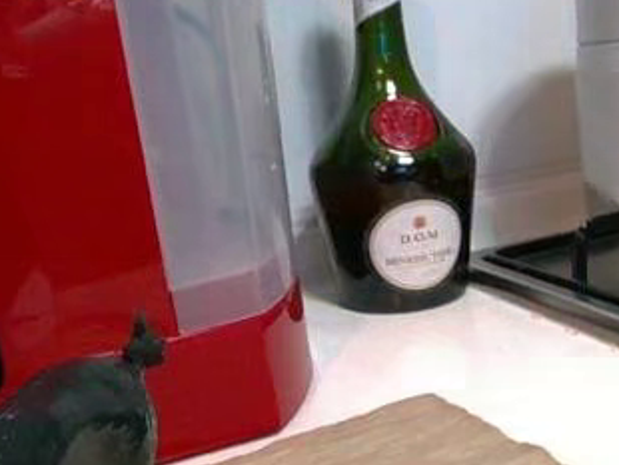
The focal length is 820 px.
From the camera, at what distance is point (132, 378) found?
0.305ft

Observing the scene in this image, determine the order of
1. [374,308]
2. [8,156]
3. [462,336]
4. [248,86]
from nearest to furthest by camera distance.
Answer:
[8,156] → [248,86] → [462,336] → [374,308]

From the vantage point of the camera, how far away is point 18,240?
305 millimetres

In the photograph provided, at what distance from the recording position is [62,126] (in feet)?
0.991

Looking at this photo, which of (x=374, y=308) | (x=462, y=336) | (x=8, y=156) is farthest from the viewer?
(x=374, y=308)

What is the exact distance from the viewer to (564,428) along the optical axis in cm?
31.9

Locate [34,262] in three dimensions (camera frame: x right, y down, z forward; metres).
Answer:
(-0.104, 0.012, 0.308)

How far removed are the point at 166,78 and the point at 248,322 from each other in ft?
0.339

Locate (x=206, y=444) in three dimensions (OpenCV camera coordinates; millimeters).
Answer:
(-44, 90, 337)

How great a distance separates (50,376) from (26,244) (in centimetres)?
23.6

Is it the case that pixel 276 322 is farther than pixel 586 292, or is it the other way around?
pixel 586 292

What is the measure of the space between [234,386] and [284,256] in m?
0.066

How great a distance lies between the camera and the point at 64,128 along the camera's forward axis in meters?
0.303

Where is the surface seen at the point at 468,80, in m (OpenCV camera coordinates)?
(0.118, -0.112, 0.605)

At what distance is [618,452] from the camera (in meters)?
0.293

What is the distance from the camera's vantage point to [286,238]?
37.9cm

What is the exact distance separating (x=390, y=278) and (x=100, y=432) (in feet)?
1.347

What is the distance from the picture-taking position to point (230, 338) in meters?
0.336

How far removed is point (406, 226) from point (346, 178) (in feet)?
0.151

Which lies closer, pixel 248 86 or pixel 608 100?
pixel 248 86

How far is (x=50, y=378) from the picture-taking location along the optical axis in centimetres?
8.4

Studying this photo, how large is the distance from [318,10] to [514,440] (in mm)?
352
